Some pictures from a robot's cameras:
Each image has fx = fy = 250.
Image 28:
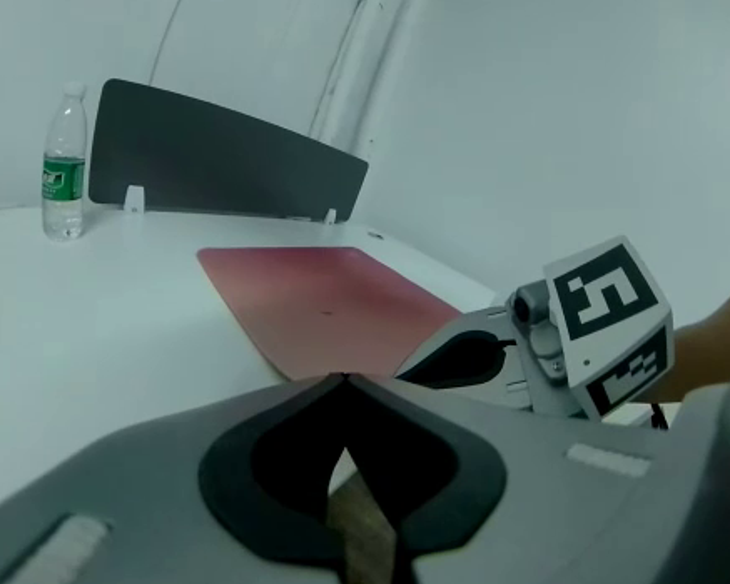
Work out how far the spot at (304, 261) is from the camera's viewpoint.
~19.8 inches

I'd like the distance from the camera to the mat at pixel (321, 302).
~15.3 inches

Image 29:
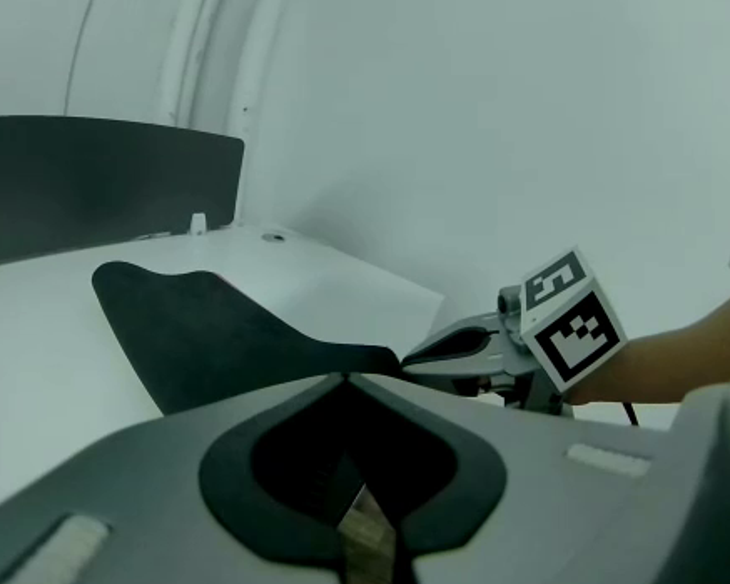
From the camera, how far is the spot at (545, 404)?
~7.0 inches

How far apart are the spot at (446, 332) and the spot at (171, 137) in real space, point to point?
~23.7 inches

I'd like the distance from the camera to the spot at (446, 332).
~10.5 inches

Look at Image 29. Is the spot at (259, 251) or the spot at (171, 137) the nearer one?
The spot at (171, 137)

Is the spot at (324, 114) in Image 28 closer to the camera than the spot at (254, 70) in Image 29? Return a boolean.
False

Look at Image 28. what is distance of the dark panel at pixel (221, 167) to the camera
~18.7 inches

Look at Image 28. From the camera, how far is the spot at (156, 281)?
~10.4 inches

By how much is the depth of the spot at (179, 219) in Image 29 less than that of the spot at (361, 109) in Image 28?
13.2 inches

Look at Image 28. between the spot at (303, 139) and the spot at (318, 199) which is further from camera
The spot at (318, 199)

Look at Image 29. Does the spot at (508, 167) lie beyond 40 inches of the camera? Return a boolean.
False

